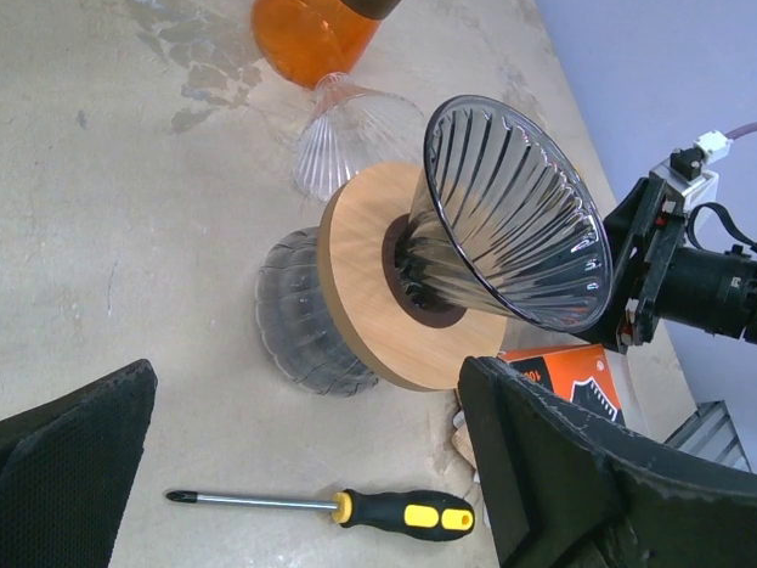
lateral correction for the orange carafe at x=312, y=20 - left
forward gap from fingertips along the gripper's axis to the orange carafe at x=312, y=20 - 29.3 centimeters
